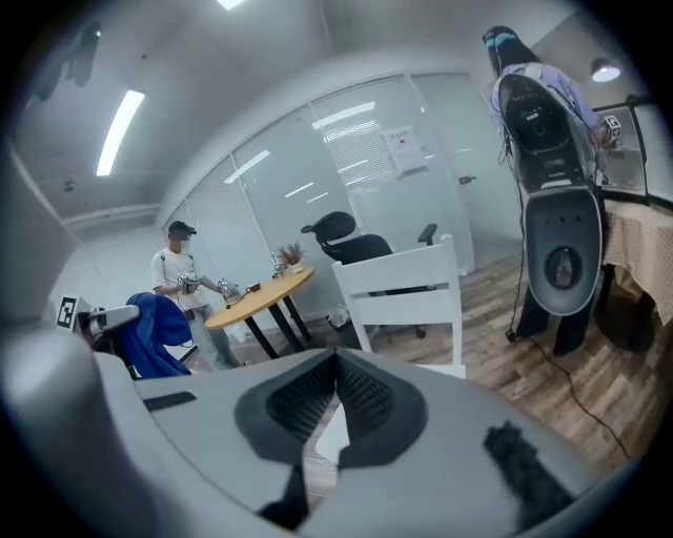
Prompt: Between the spot at pixel column 320, row 240 and the spot at pixel column 355, row 149, how much farther out is the latter?
Response: 1.7 feet.

Prompt: how far apart the spot at pixel column 355, row 149 and the spot at pixel column 320, row 240
Response: 4.0 feet.

Prompt: Tell me if the spot at pixel column 375, row 227 is nearer to the camera than 9.9 feet. (Y/N)
Response: Y.

Prompt: Given the spot at pixel column 428, row 344 and the spot at pixel column 387, row 213, return the one farther from the camera.
Response: The spot at pixel column 387, row 213.

